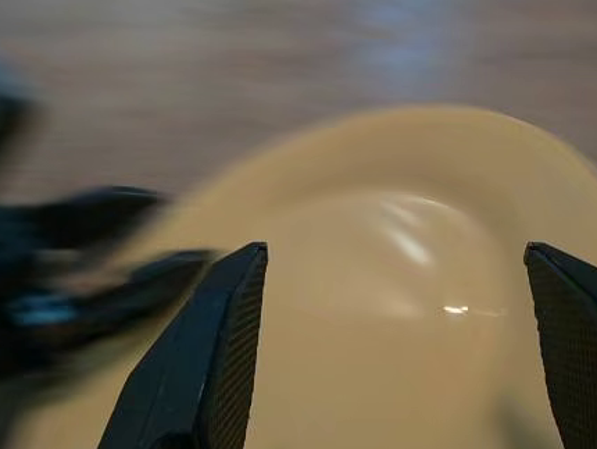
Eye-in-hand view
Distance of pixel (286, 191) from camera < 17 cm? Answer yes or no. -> No
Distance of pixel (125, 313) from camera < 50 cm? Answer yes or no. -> Yes
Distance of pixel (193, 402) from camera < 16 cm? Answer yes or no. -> Yes
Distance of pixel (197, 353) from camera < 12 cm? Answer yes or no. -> Yes
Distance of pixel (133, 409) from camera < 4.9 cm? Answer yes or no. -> No
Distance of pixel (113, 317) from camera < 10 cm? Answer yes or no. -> No
